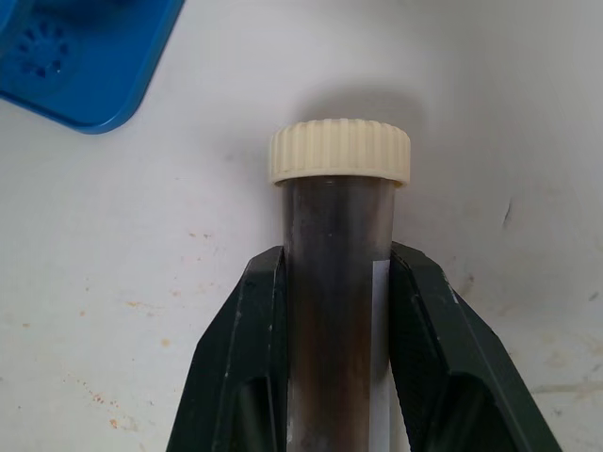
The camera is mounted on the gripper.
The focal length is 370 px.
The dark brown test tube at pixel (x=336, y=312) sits 7.9 cm from the camera.
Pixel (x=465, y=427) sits 6.1 cm from the camera.
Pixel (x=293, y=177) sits 8.1 cm from the camera.
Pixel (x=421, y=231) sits 10.3 cm from the camera.
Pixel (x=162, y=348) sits 11.7 cm from the camera.
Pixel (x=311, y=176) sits 8.0 cm from the camera.
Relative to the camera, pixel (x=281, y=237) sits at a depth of 11.1 cm.
